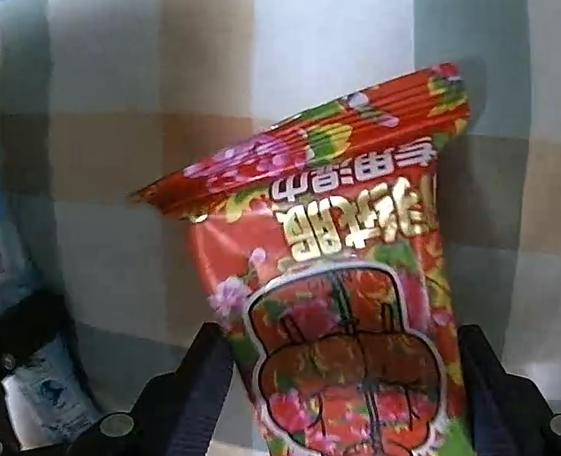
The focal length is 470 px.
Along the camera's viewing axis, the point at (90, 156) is 5.5 in out.
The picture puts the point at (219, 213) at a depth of 3.9 in.
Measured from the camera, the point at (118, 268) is 5.8 in away.
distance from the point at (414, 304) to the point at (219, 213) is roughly 1.8 in
